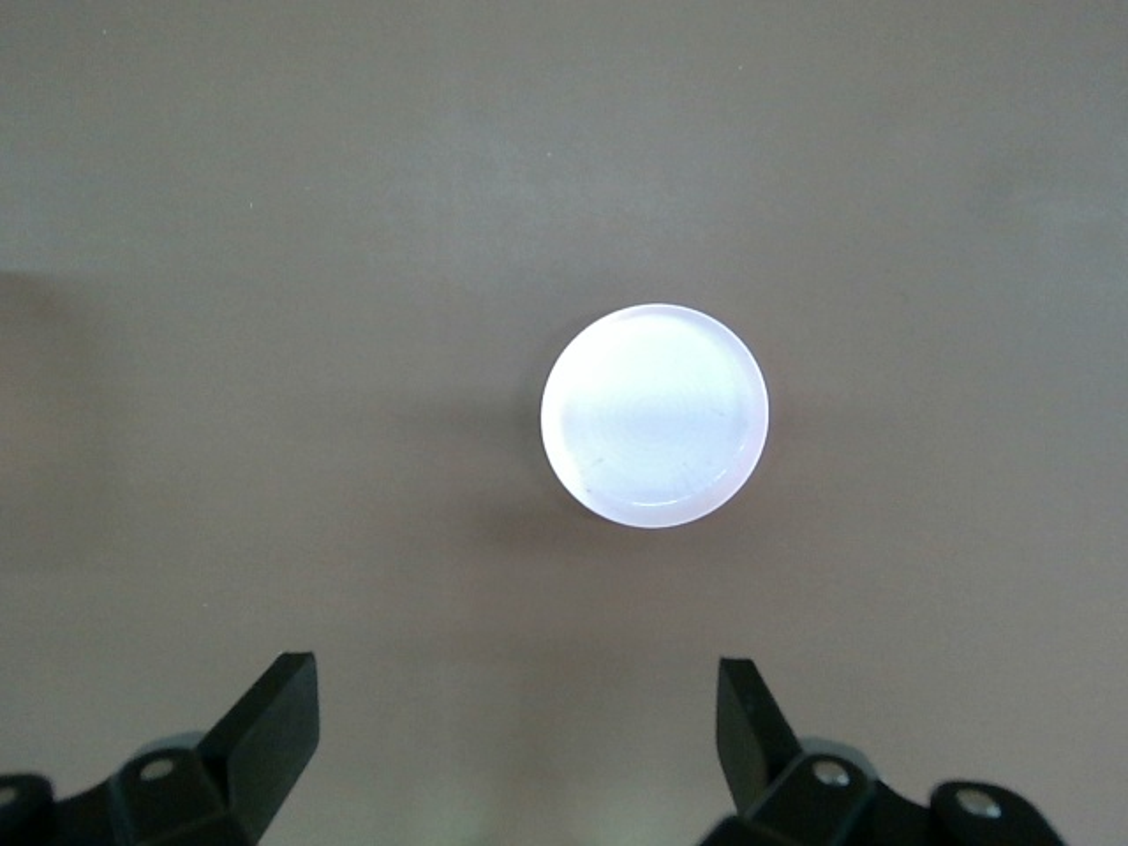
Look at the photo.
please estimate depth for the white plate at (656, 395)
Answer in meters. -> about 0.563m
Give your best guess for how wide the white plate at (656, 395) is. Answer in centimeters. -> about 18.5cm
